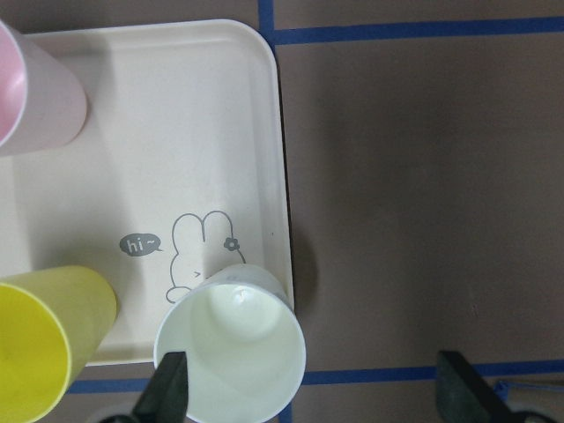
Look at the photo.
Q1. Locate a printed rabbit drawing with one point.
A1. x=201, y=242

